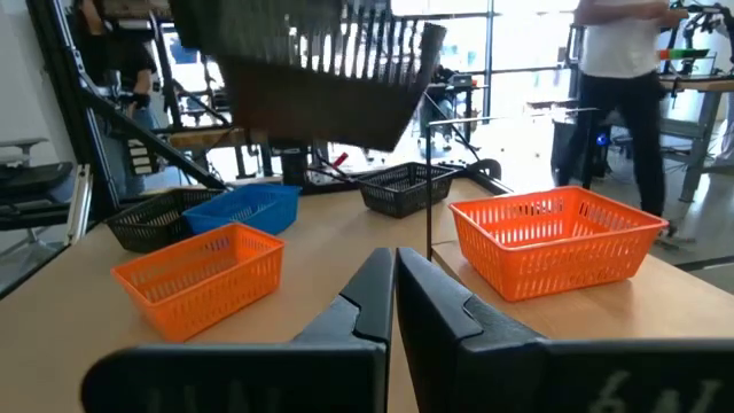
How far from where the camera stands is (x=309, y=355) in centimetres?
3.5

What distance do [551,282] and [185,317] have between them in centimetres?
35.8

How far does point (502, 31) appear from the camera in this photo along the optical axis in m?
3.539

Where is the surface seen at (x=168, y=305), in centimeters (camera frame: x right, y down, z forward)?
(-18.1, 8.8, 34.2)

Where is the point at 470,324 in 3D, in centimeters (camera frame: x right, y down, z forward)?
(1.8, 2.0, 6.4)

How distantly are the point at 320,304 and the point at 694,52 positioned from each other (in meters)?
3.893

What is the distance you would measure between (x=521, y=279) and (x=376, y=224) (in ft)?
0.922

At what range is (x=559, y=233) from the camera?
495mm

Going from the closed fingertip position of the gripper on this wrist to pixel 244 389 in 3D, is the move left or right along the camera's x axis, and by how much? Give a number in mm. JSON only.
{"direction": "left", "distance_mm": 22}

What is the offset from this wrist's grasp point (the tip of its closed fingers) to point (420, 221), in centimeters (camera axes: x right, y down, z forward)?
(7.7, 0.1, 48.9)

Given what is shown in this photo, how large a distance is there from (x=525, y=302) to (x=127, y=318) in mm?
418

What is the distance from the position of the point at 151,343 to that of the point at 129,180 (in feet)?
1.595

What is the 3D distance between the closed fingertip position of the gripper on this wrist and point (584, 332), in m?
0.306

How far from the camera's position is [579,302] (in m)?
0.371

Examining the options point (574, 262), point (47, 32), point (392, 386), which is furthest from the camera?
point (47, 32)

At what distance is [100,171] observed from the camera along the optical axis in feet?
2.185

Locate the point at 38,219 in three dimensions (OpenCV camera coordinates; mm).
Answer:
(-565, 17, 641)

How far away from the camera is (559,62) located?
3.787 metres

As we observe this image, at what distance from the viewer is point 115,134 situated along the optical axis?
684 millimetres

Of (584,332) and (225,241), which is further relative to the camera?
(225,241)

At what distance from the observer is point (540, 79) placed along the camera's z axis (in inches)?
149.24

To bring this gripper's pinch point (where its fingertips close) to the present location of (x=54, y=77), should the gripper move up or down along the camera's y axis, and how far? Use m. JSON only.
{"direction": "up", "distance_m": 0.235}

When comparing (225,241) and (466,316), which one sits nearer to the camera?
(466,316)

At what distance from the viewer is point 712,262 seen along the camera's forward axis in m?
1.775

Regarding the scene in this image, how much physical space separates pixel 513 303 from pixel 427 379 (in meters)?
0.336

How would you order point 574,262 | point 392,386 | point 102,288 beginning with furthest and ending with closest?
point 102,288 > point 574,262 > point 392,386

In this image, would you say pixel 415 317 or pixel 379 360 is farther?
pixel 415 317
